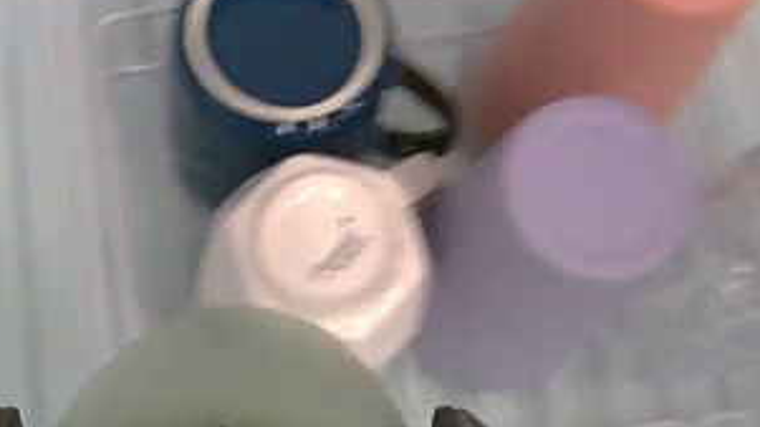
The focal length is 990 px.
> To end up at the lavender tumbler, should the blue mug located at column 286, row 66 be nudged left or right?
Right.
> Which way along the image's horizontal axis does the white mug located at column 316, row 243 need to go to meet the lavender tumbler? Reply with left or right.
Right.
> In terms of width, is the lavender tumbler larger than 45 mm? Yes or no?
Yes.
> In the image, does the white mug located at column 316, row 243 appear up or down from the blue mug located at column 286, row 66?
Down.
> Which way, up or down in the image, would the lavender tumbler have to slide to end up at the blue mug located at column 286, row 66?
Up.
